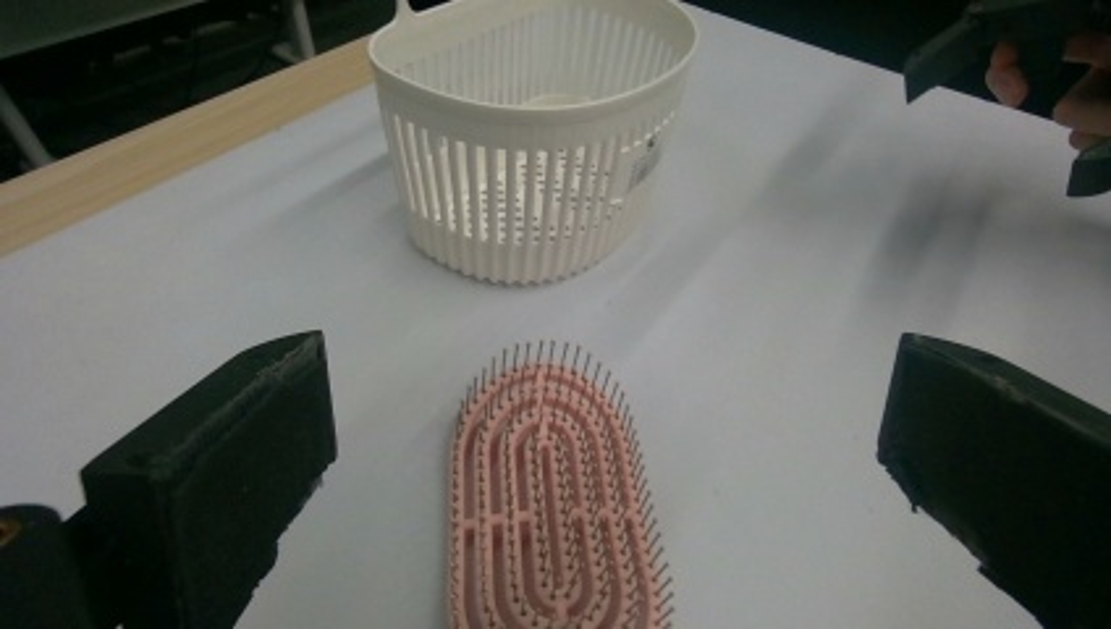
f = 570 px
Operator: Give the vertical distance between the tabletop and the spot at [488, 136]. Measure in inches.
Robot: 3.5
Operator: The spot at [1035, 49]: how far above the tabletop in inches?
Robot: 4.2
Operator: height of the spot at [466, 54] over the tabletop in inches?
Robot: 2.9
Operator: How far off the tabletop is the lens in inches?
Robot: 8.2
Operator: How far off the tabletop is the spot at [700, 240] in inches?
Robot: 0.0
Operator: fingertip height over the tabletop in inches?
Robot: 4.8
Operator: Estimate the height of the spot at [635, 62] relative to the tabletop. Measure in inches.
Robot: 2.7
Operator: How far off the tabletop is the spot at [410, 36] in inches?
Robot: 3.6
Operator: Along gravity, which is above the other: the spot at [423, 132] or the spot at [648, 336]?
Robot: spot at [423, 132]
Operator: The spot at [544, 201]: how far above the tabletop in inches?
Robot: 2.3
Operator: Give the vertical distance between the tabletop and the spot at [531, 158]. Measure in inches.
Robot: 3.2
